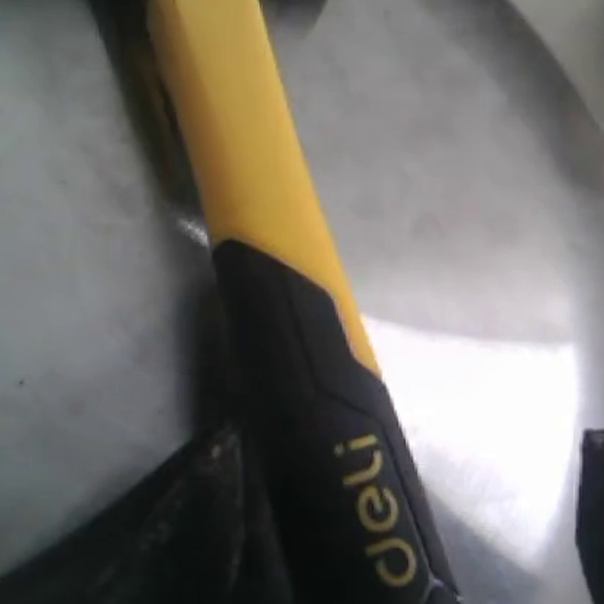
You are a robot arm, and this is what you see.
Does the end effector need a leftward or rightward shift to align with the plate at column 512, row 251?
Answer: right
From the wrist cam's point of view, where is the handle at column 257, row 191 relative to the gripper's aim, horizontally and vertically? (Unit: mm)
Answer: 32 to the left / 40 up
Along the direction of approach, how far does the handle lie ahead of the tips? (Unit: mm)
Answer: 41
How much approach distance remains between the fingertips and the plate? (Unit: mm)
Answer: 99
